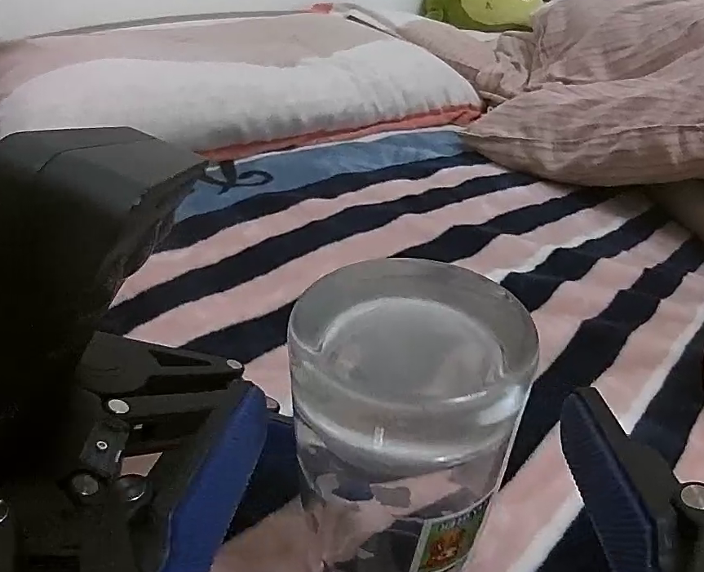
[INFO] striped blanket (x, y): (x=573, y=261)
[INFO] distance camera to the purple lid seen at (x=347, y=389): Can't see any purple lid
